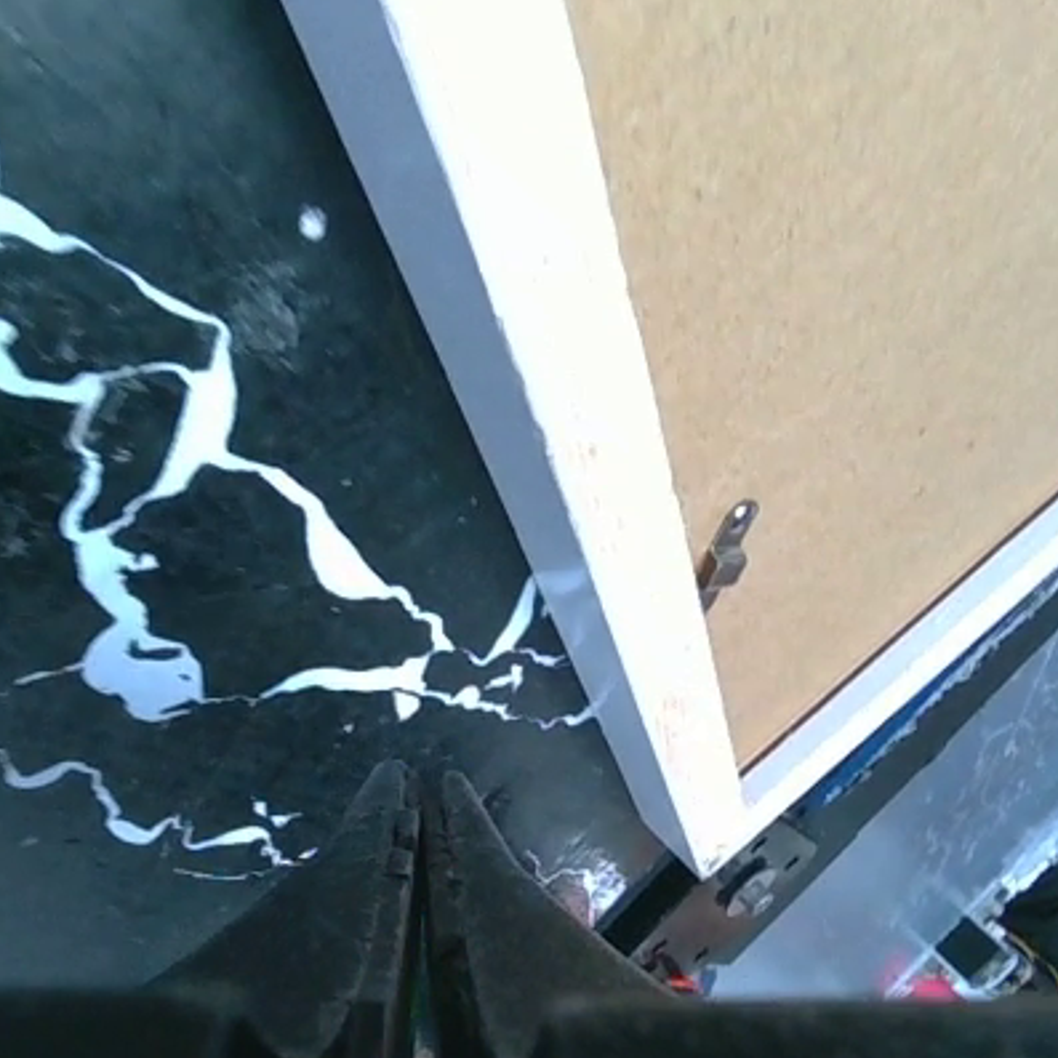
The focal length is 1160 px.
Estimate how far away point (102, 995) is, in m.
0.03
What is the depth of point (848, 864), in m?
0.42
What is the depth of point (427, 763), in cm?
19.6
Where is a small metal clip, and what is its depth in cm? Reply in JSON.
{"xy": [720, 568], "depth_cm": 19.2}
